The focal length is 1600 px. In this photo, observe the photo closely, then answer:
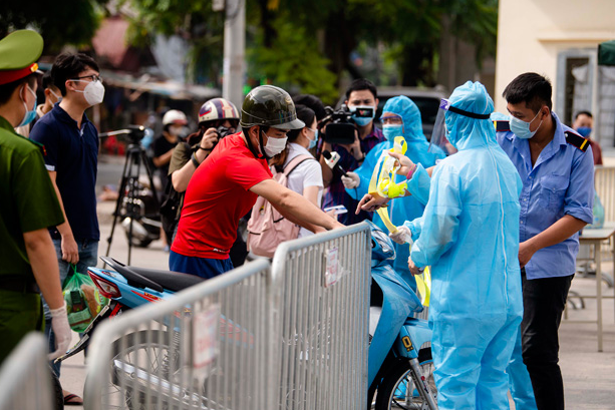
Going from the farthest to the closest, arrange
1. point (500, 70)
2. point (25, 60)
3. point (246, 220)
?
point (500, 70), point (246, 220), point (25, 60)

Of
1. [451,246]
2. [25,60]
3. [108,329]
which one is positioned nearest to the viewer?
[108,329]

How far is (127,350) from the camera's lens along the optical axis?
21.4 feet

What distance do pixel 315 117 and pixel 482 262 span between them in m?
4.24

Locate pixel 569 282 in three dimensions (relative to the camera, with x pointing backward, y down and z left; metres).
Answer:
(-8.95, 0.43, -1.47)

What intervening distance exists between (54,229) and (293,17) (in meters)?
27.2

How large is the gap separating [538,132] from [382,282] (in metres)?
1.25

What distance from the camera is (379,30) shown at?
41919 mm

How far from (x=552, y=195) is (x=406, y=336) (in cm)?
116

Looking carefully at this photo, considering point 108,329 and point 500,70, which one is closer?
point 108,329

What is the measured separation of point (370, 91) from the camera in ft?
43.4

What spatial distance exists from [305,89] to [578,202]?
2871 cm

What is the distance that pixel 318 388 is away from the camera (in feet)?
23.5

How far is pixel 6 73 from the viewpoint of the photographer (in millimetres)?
6123

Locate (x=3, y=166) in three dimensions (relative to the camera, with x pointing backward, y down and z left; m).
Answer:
(-5.90, -0.14, 1.12)

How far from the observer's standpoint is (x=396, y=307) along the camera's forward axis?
8.37m

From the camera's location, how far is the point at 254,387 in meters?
5.69

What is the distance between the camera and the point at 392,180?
8.84m

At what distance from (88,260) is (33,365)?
258 inches

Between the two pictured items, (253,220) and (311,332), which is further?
(253,220)

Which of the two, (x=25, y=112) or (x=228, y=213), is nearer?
(x=25, y=112)

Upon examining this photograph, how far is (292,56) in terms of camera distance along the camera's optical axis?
37.9 m

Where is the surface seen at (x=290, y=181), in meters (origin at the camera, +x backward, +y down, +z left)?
(-10.27, -0.15, 0.11)
